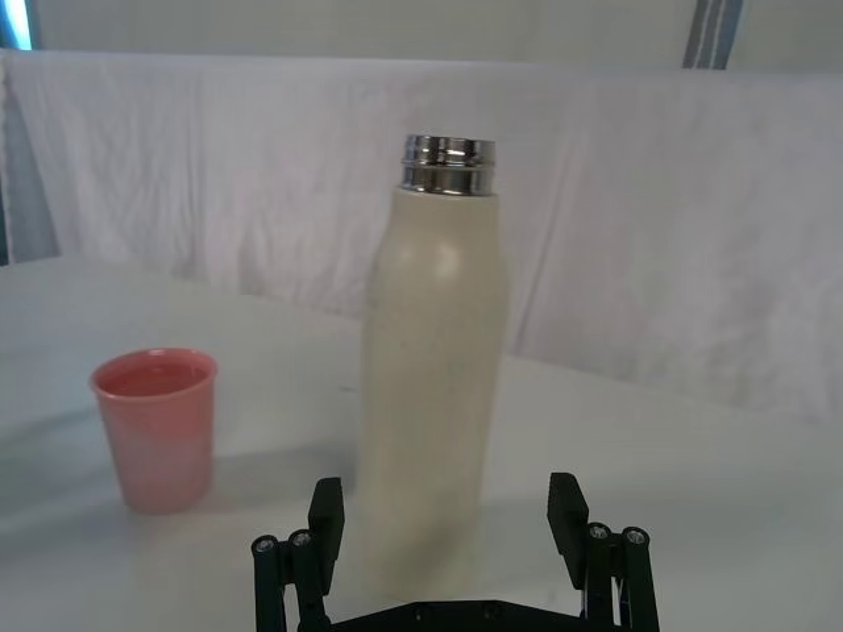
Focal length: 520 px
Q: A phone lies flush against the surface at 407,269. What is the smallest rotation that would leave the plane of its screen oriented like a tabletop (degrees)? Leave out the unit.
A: 69
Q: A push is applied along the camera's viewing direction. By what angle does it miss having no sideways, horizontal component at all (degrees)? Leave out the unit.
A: 71
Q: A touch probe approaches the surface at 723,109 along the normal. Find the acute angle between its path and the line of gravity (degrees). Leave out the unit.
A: 88
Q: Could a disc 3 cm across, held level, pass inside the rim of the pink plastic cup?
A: yes
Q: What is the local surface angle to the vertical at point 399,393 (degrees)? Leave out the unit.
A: 0
